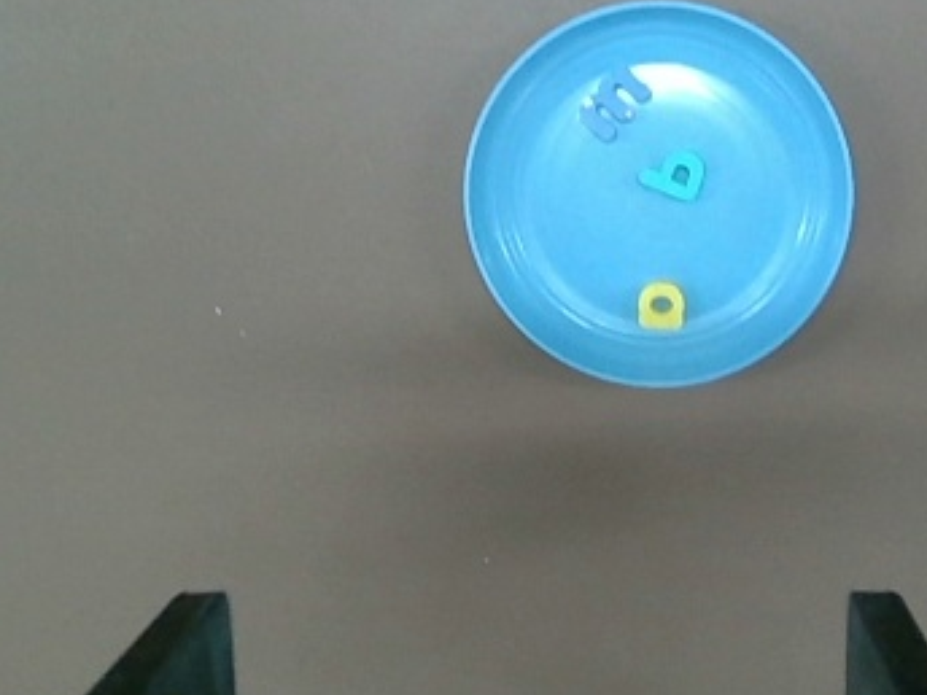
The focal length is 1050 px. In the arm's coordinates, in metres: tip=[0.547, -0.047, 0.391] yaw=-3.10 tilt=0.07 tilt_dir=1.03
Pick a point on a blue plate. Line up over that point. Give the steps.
Blue plate: at (551, 214)
Going straight down, the gripper lands at: (619, 231)
Offset right in the picture ~ -0.036 m
Offset up in the picture ~ 0.009 m
Picture right, in the arm's axes = (cos(yaw), sin(yaw)) = (cos(-3.10), sin(-3.10)) = (-0.999, -0.042)
Picture up, in the arm's axes = (-sin(yaw), cos(yaw)) = (0.042, -0.999)
Move = offset right * picture right + offset up * picture up = -0.036 * (-0.999, -0.042) + 0.009 * (0.042, -0.999) = (0.036, -0.007) m
Goal = tip + move = (0.547, -0.047) + (0.036, -0.007) = (0.583, -0.054) m
Distance to move = sqrt(0.036**2 + (-0.007)**2) = 0.037 m
Already lined up (within 0.02 m)? 0.037 >= 0.02, so no
